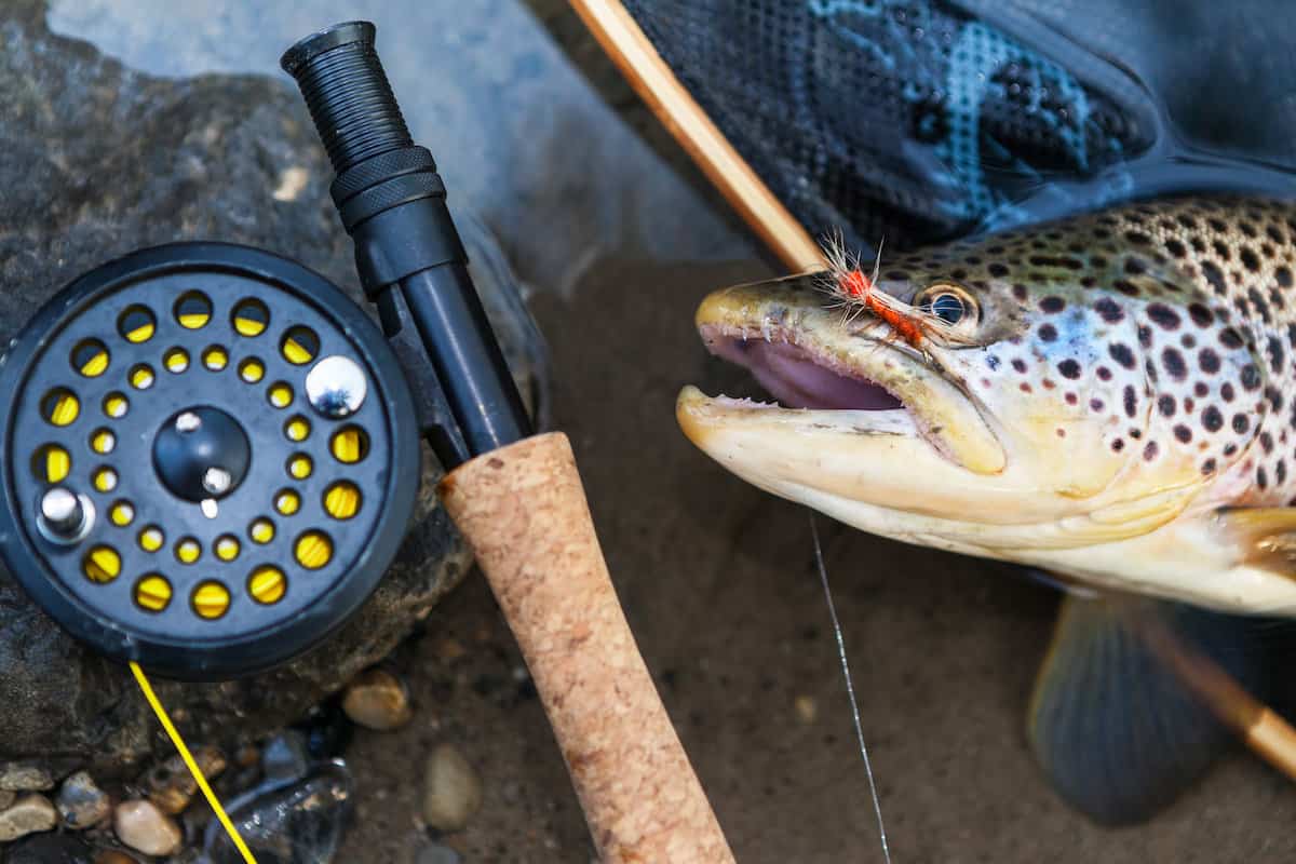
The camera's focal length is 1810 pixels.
1. I'd like to know the width of the orange fly lure. No need to be exact.
16 mm.
2. Quick question, how long is the orange fly lure? No need to be exact.
31 mm.
3. Does the gray rock at (449, 790) or the orange fly lure sit farther from the camera?
The gray rock.
4. How much is the width of the gray rock at (449, 790)? No need to be exact.
13 mm.
5. Okay, and how long is the gray rock at (449, 790)? No need to be exact.
20 mm.
